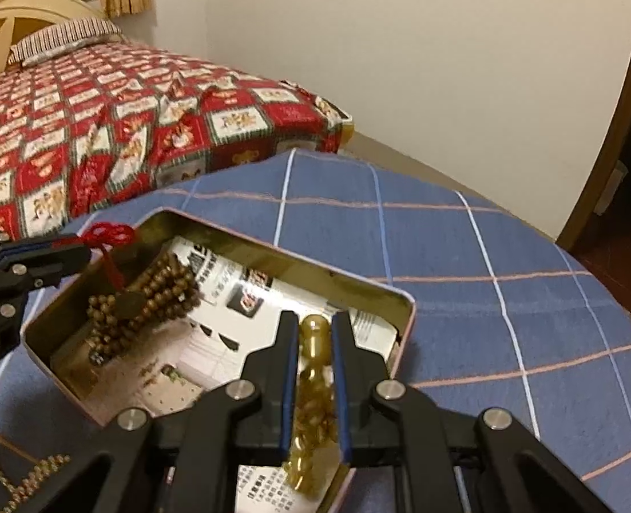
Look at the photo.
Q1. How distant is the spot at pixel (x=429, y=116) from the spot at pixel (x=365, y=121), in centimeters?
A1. Approx. 35cm

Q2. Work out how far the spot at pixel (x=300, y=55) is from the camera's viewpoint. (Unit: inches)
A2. Approx. 62in

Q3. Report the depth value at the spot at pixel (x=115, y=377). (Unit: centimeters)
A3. Approx. 19cm

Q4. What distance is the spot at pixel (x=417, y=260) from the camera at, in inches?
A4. Approx. 11in

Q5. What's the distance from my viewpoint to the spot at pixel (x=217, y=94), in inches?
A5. Approx. 21in

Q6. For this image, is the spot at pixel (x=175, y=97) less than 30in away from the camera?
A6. Yes

